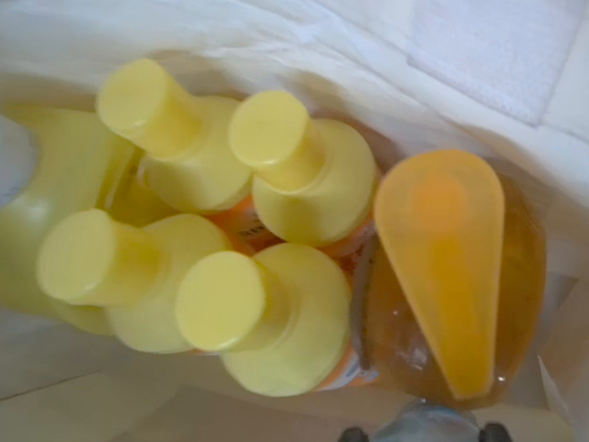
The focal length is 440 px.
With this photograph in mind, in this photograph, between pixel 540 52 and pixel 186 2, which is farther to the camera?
pixel 186 2

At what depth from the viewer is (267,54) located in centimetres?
18.0

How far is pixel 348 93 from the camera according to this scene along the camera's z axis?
0.564 ft

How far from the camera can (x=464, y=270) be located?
90 millimetres

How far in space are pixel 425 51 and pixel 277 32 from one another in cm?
7.4

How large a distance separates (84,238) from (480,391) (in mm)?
135

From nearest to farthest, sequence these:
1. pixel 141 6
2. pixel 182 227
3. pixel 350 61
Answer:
1. pixel 350 61
2. pixel 141 6
3. pixel 182 227

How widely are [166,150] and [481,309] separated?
0.470 ft

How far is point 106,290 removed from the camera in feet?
0.552

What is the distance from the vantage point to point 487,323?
8.7 cm

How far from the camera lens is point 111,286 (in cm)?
16.8

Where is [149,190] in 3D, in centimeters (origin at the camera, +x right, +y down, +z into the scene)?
(-6.1, -1.4, 22.9)

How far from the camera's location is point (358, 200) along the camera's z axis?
18.0cm

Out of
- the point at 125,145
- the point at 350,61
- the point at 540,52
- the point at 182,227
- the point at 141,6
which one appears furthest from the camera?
the point at 125,145

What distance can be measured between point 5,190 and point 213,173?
2.87 inches

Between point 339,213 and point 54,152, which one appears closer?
point 339,213

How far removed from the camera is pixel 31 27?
0.656 feet

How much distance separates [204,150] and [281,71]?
0.044 m

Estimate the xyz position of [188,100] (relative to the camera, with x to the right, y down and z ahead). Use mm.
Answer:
(-38, -44, 187)

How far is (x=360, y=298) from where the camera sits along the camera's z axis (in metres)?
0.170

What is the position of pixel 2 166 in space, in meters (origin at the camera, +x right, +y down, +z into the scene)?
(-0.103, -0.020, 0.202)

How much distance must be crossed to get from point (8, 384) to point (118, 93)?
184mm

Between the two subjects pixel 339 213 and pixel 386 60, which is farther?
pixel 339 213
